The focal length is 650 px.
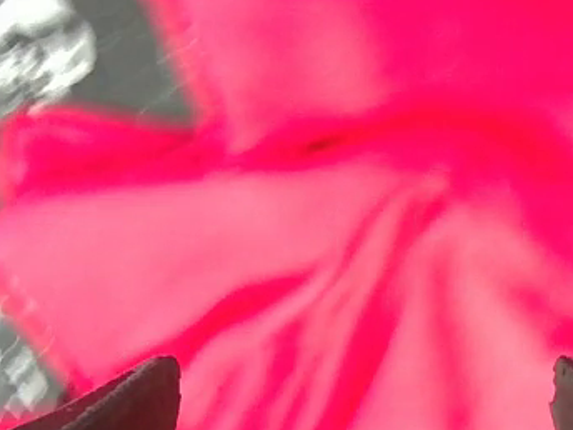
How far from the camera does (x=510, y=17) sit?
7.14 inches

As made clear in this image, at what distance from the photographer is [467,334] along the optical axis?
22.5 centimetres

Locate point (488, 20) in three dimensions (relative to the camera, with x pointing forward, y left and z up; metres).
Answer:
(0.185, -0.057, 0.055)

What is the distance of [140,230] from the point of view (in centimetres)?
28.2

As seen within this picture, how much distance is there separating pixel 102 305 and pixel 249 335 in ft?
0.26

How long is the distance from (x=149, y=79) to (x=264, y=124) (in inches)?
1.92

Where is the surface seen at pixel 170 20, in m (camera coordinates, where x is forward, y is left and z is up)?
(0.237, 0.039, 0.066)

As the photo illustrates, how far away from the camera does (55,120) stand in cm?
28.3

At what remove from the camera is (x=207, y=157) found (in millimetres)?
251

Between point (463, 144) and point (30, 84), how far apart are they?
17.8cm

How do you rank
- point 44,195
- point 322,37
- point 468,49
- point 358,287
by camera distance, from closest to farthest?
1. point 468,49
2. point 322,37
3. point 358,287
4. point 44,195

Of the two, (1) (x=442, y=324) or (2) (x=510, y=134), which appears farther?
(1) (x=442, y=324)

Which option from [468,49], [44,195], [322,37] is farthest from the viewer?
[44,195]

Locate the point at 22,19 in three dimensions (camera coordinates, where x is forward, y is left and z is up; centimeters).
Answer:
(27.0, 9.9, 7.3)

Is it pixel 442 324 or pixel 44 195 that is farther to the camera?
pixel 44 195

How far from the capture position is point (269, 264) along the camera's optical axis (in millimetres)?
257

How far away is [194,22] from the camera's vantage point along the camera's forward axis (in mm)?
233

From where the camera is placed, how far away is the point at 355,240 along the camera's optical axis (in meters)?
0.23

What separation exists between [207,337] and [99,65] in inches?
4.58

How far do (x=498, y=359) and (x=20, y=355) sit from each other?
0.27 meters

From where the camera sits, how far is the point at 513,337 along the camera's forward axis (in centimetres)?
21.6

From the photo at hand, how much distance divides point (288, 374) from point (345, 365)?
28mm
